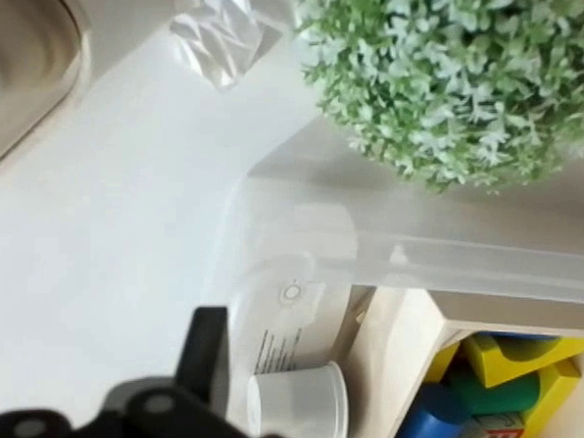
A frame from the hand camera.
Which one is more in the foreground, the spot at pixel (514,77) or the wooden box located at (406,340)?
spot at pixel (514,77)
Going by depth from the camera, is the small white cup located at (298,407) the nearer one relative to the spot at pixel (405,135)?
no
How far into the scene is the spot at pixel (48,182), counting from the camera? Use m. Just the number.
0.318
